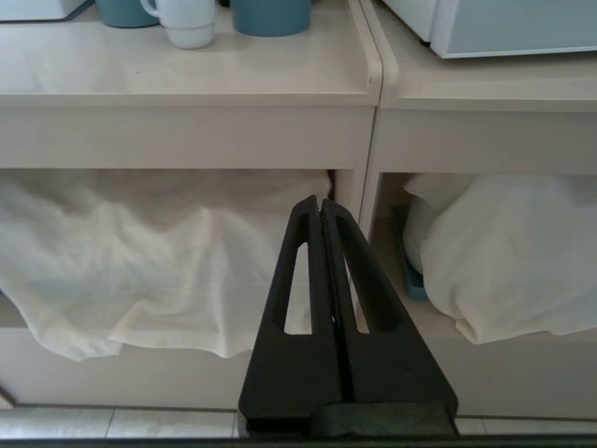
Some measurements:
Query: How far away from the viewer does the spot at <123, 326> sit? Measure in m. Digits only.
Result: 0.782
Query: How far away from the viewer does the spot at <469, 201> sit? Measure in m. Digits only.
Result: 0.676
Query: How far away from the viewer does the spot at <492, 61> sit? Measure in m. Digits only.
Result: 0.508
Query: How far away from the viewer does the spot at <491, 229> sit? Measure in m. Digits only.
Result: 0.710
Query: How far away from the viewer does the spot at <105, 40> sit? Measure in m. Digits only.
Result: 0.562
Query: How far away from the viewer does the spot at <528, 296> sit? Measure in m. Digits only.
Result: 0.773
